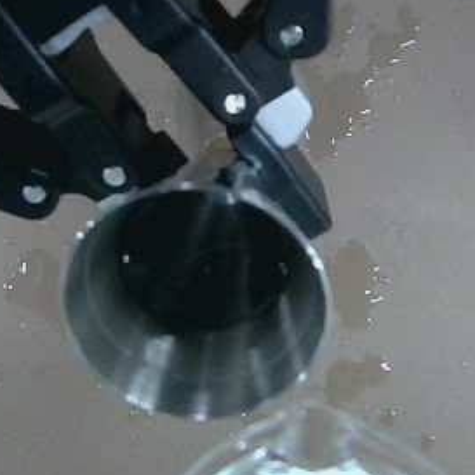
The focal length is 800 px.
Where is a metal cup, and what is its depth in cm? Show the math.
Position in the image: (197, 291)
Endpoints: (178, 184), (215, 416)
Span in the image = sqrt((215 - 178)^2 + (416 - 184)^2) = 235 px
Physical span ≈ 4.7 cm
Distance from the camera = focal length * physical span / span in the image = 800 * 4.7 / 235 = 16.0 cm
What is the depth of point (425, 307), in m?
0.383
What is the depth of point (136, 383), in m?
0.162
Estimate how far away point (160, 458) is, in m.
0.397
